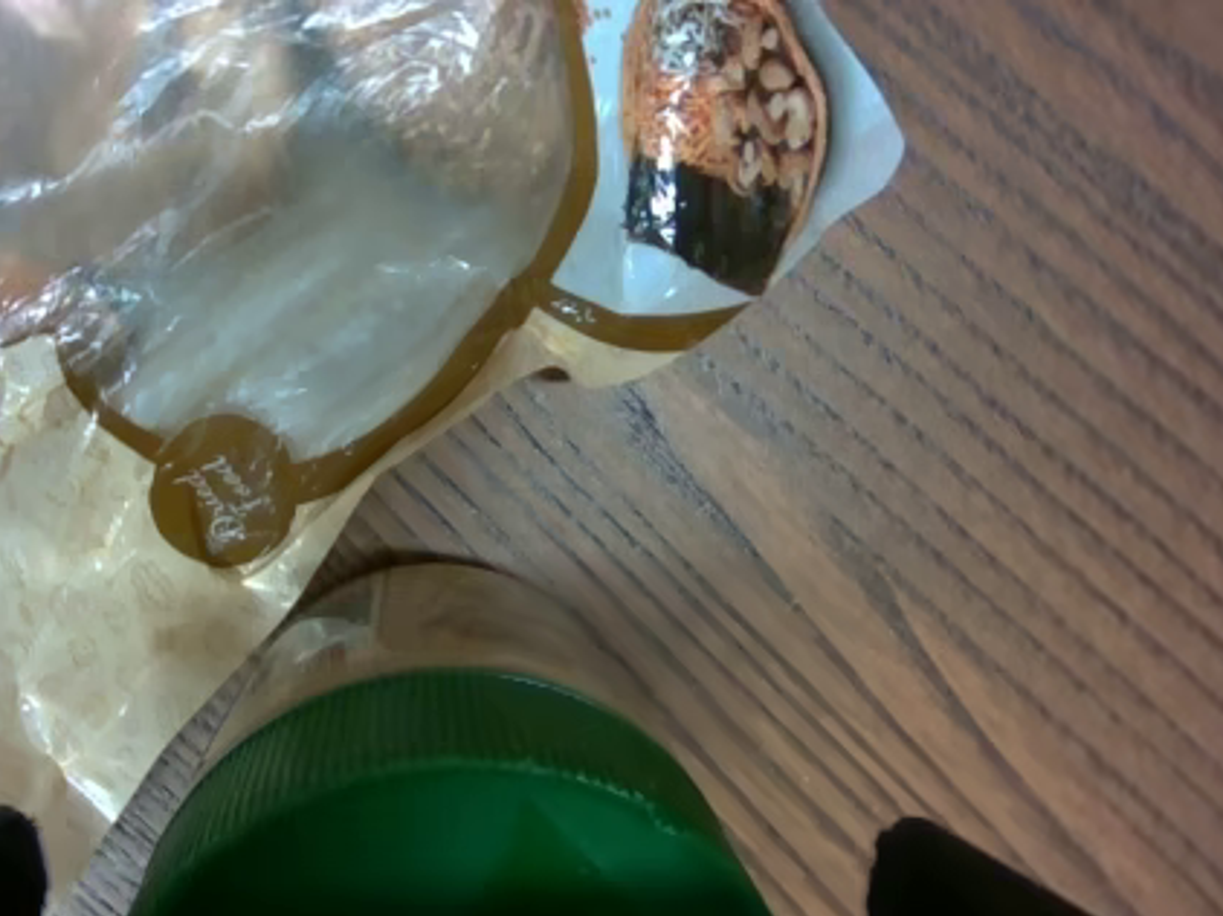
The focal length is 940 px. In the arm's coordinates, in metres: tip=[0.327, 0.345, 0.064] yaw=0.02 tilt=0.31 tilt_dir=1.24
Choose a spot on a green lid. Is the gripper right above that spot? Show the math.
Green lid: pixel (447, 873)
Where the gripper would land: (473, 863)
Error right in the picture ~ -0.004 m
Error up in the picture ~ 0.007 m
Picture right, in the arm's axes = (cos(yaw), sin(yaw)) = (cos(0.02), sin(0.02)) = (1.000, 0.020)
Picture up, in the arm's axes = (-sin(yaw), cos(yaw)) = (-0.020, 1.000)
Move = error right * picture right + error up * picture up = -0.004 * (1.000, 0.020) + 0.007 * (-0.020, 1.000) = (-0.004, 0.007) m
New position = tip + move = (0.327, 0.345) + (-0.004, 0.007) = (0.323, 0.352) m
Distance to move = sqrt((-0.004)**2 + 0.007**2) = 0.008 m
Lined up (within 0.02 m)? 0.008 < 0.02, so yes
